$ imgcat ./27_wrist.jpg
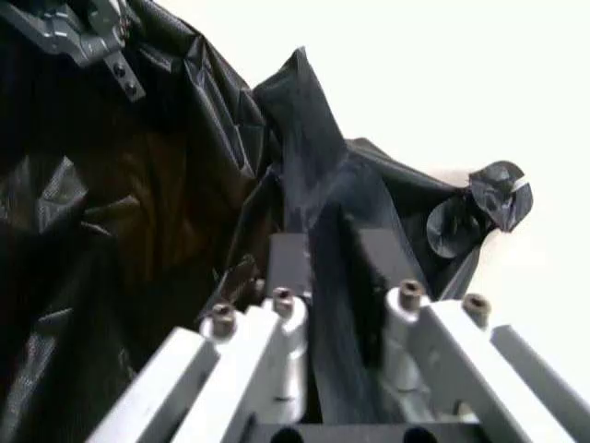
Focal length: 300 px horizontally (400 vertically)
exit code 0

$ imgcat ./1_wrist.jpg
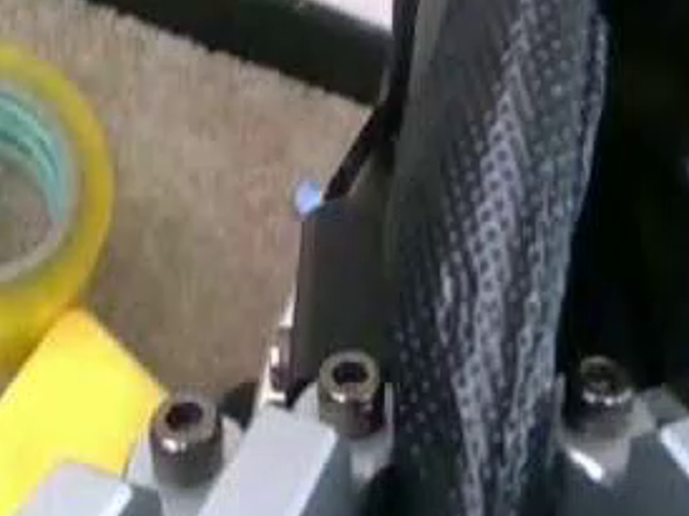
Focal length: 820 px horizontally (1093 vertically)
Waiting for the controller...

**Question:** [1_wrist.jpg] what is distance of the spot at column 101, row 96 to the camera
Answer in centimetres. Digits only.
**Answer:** 46.8

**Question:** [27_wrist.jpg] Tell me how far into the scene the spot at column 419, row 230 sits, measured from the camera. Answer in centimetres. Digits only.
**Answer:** 39.0

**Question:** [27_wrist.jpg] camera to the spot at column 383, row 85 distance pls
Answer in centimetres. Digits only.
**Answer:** 44.8

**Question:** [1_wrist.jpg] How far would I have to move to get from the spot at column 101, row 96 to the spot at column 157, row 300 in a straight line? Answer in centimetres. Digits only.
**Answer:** 9.9

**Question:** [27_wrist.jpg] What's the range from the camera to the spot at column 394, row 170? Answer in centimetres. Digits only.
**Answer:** 38.8

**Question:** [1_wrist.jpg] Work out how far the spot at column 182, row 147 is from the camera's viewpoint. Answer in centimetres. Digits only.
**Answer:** 48.0

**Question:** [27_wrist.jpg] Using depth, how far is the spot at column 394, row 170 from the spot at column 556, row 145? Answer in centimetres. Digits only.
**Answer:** 19.2

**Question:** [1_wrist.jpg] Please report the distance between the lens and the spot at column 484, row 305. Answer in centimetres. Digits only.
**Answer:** 8.9

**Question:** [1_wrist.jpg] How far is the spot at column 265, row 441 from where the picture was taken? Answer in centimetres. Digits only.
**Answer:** 8.1

